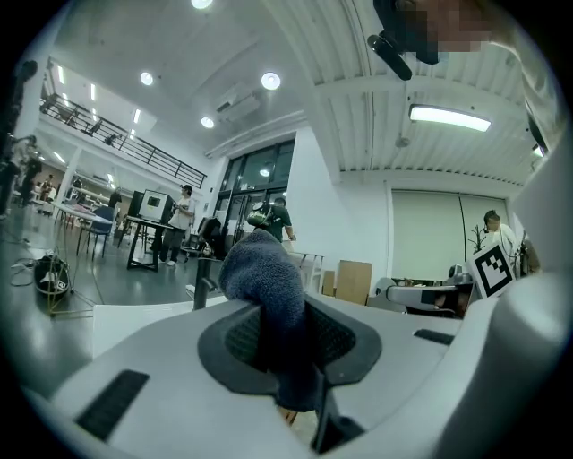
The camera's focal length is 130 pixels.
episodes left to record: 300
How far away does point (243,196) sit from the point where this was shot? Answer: 475 centimetres.
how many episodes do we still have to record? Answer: 300 episodes
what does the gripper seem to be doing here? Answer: Gripping a soft, dark blue-grey fabric item
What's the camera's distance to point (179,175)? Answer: 448 centimetres.
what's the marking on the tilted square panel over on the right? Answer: It has a blocky black and white pattern, like a fiducial marker.
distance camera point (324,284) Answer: 261 centimetres.
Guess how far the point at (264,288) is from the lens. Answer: 9 centimetres.
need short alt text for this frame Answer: Gripper holding fuzzy dark item in a workshop
